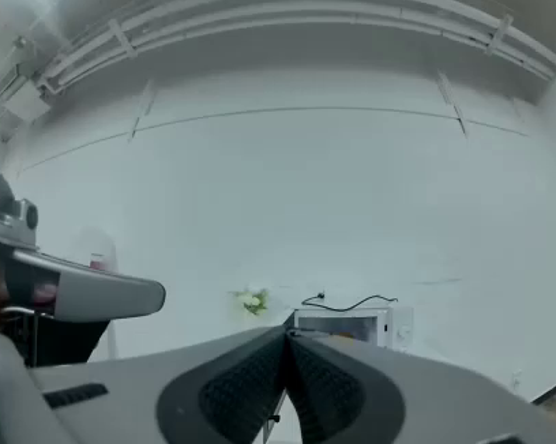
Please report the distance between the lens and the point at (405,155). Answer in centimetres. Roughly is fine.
113 cm.
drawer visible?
No.
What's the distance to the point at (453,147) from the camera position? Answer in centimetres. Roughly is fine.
110 cm.
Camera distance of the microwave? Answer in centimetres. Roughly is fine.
89 cm.
